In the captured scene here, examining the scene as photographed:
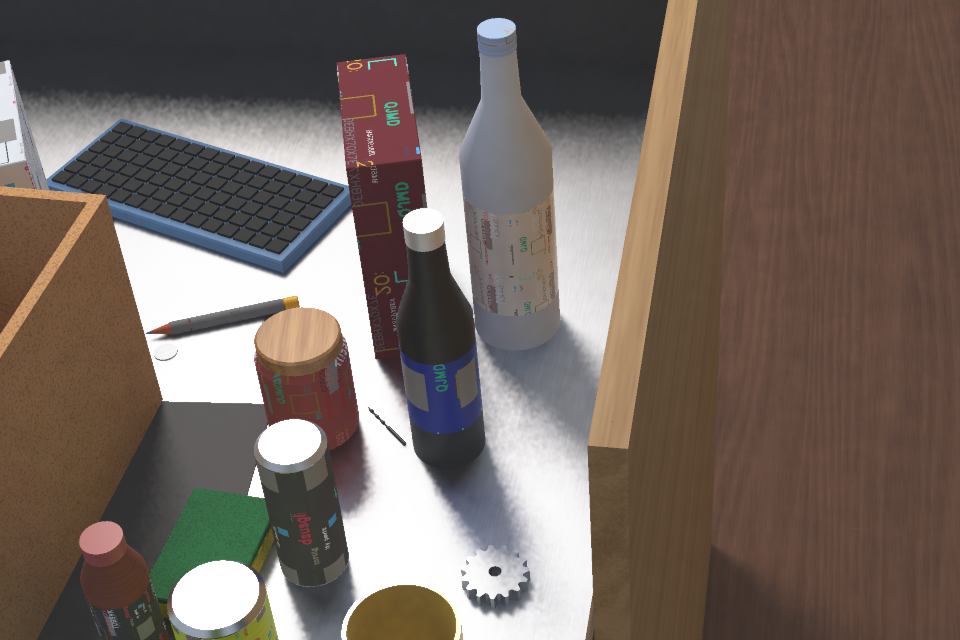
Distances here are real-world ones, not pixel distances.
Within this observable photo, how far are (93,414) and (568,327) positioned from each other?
42.1 cm

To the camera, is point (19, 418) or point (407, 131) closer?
point (19, 418)

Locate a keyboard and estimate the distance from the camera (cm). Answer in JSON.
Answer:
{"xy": [205, 193], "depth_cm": 157.8}

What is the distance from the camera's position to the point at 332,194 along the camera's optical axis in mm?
1562

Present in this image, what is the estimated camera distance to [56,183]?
1.614m

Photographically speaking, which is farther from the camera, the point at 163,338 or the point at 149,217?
the point at 149,217

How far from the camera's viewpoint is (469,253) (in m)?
1.361

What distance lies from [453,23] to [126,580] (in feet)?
2.738

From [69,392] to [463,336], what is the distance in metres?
0.300

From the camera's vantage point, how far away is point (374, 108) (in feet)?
4.357

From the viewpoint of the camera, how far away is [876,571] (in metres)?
2.196

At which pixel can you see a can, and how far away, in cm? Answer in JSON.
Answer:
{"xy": [302, 502], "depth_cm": 114.8}

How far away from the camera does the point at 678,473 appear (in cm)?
126.1

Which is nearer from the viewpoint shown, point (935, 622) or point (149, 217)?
point (149, 217)

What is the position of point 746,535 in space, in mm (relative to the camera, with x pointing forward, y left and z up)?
(2261, -377, -305)

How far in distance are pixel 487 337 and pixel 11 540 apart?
453mm

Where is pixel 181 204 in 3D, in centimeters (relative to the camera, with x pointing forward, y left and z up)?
(156.9, 29.3, 11.3)

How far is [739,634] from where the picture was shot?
6.999 ft

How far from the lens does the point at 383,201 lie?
4.237 ft
